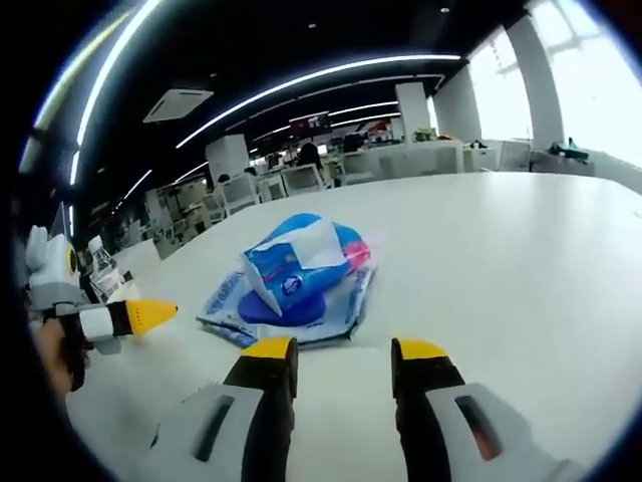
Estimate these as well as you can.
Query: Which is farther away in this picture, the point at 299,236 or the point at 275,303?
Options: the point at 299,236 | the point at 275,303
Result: the point at 299,236
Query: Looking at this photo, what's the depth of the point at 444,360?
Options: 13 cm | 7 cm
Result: 7 cm
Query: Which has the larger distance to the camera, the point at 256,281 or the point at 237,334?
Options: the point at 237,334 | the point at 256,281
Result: the point at 256,281
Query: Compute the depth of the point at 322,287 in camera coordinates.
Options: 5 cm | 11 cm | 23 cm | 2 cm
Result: 23 cm
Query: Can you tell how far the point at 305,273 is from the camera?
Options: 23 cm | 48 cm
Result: 23 cm
